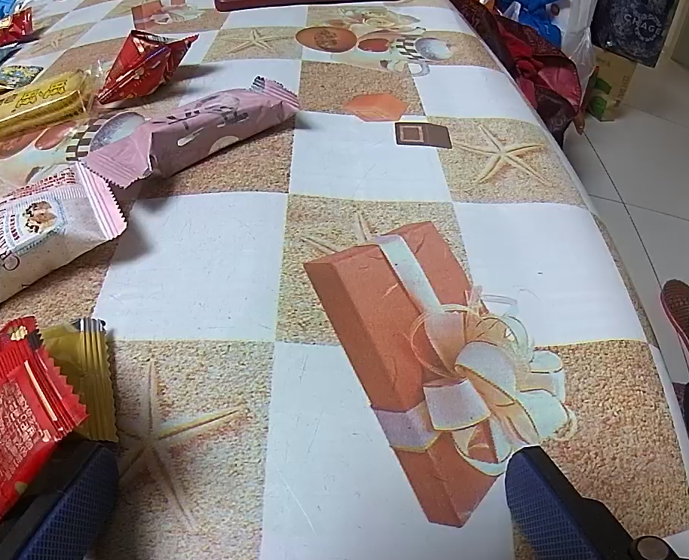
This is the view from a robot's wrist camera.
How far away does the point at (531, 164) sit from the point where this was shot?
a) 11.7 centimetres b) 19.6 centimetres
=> b
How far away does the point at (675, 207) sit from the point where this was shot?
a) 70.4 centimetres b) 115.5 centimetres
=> b
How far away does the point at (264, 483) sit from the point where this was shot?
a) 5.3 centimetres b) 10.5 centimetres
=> b
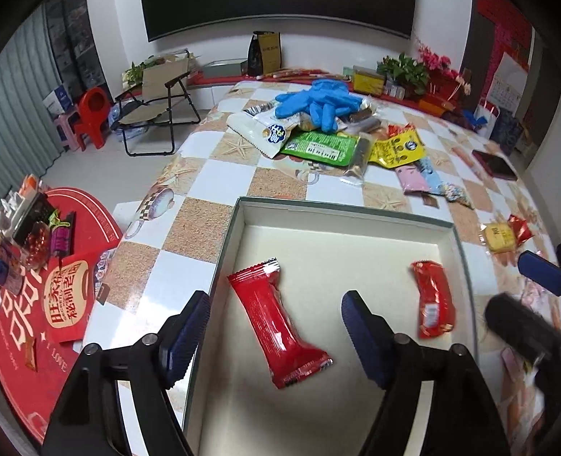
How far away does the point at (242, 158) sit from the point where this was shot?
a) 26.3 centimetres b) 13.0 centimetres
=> a
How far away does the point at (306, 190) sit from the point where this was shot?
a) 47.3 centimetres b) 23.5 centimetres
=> b
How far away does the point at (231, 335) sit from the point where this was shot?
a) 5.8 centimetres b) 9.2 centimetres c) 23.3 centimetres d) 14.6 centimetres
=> d
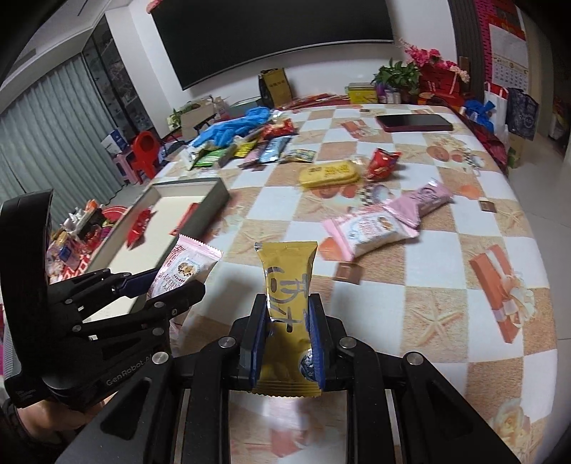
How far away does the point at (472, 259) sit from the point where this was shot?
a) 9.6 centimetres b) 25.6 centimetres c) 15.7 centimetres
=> c
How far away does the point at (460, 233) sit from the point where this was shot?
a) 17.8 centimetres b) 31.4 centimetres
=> a
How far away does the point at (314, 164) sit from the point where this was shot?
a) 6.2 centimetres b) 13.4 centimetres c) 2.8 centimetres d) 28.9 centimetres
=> d
